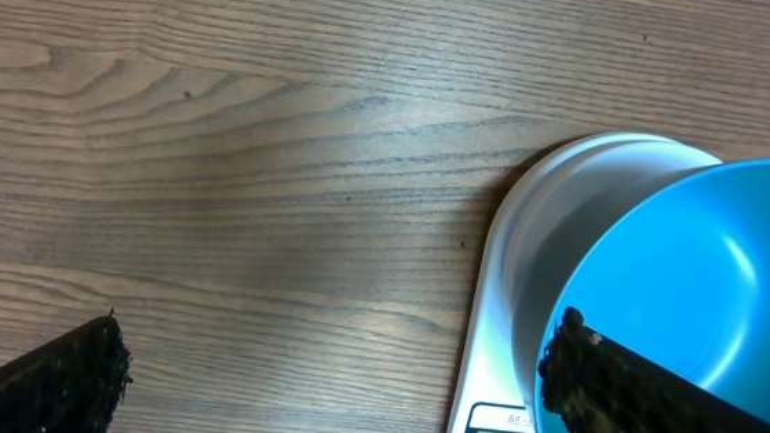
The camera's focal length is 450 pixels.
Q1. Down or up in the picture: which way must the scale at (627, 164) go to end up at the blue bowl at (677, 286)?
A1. down

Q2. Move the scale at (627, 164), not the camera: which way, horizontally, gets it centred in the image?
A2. left

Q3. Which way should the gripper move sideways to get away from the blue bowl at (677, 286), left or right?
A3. left

